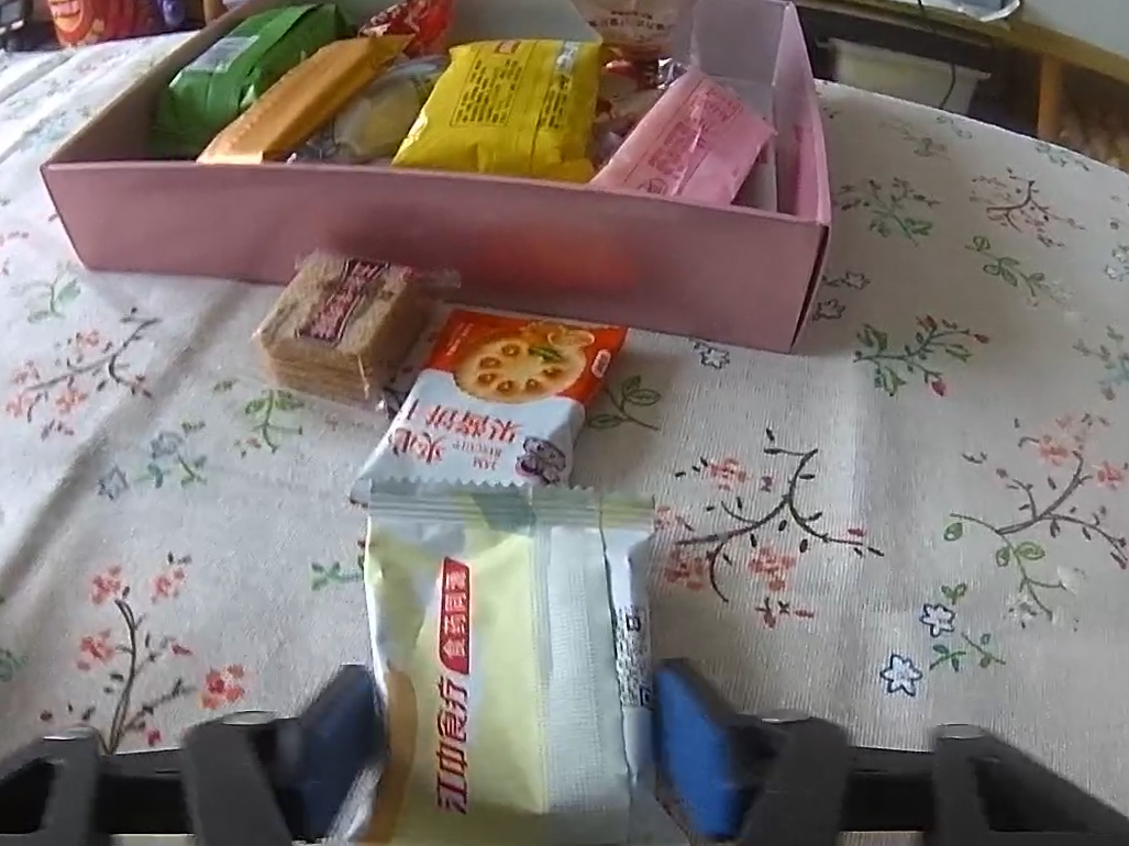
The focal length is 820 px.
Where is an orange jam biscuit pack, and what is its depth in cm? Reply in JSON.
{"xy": [499, 397], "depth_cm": 20.4}
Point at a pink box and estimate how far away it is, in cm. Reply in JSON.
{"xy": [554, 248], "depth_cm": 22.0}
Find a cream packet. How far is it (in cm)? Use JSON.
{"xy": [505, 600], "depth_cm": 14.0}
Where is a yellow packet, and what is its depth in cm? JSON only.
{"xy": [511, 109], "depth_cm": 24.5}
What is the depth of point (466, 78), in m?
0.255
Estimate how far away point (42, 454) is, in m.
0.210
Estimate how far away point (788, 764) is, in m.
0.081
